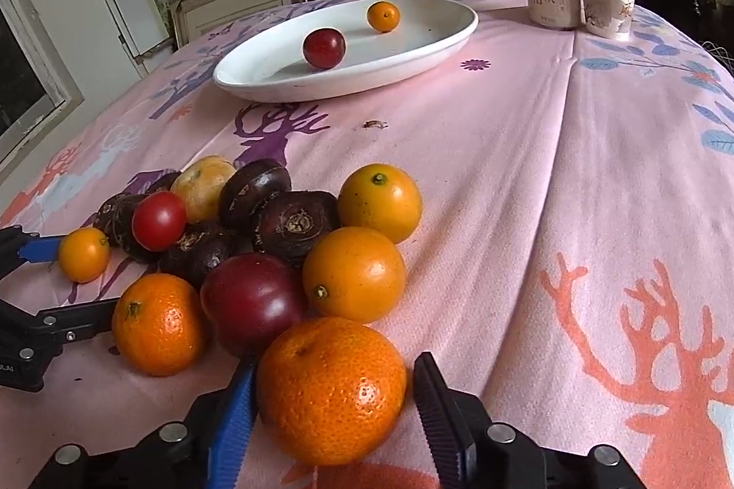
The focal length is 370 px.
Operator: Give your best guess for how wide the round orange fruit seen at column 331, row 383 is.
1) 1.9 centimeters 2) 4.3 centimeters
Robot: 2
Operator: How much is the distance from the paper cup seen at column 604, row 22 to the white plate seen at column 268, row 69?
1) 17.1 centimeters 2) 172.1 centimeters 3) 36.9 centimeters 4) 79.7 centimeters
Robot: 3
